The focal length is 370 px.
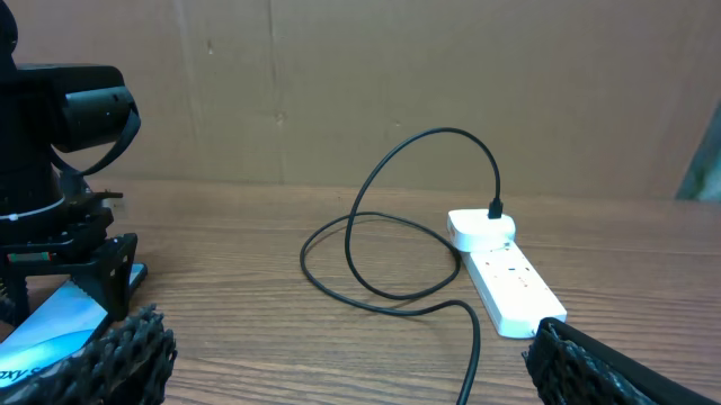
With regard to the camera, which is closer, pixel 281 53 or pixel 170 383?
pixel 170 383

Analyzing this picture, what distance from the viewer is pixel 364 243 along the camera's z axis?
0.47m

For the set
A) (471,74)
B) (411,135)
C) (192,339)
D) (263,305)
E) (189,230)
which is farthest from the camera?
(411,135)

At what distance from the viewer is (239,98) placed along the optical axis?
23.19 inches

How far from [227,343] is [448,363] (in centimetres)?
19.3

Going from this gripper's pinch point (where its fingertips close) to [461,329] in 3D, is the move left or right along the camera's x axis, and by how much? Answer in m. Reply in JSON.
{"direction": "right", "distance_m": 0.097}

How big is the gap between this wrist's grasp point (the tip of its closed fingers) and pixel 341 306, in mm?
281

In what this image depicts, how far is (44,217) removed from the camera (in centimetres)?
28.5

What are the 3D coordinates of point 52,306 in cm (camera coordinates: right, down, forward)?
(-29.3, 10.2, 34.9)

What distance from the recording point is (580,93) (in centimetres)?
53.9

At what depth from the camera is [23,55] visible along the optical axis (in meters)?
0.59

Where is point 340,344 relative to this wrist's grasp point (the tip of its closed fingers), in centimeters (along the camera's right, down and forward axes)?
(-1.4, 9.2, 22.7)

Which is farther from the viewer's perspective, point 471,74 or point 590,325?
point 471,74

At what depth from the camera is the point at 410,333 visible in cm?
33.4

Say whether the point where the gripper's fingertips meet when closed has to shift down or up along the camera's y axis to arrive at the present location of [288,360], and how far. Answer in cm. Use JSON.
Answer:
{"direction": "down", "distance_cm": 10.0}

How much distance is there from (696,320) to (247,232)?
0.50 metres

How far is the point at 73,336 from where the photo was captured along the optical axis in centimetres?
31.4

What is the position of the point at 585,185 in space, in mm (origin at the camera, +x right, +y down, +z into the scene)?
(376, -26, 599)

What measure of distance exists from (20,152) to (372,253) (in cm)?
33.8

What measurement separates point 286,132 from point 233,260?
253mm

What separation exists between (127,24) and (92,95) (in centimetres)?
36.0

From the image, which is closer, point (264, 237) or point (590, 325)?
point (590, 325)

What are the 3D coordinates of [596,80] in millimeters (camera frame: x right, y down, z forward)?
(349, -176, 529)

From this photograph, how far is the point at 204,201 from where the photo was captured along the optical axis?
579 millimetres

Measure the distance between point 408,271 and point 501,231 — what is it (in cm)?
11.6

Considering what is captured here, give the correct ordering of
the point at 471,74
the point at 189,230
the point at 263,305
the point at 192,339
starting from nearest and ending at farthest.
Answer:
1. the point at 192,339
2. the point at 263,305
3. the point at 189,230
4. the point at 471,74

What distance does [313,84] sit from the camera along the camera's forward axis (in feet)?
1.87
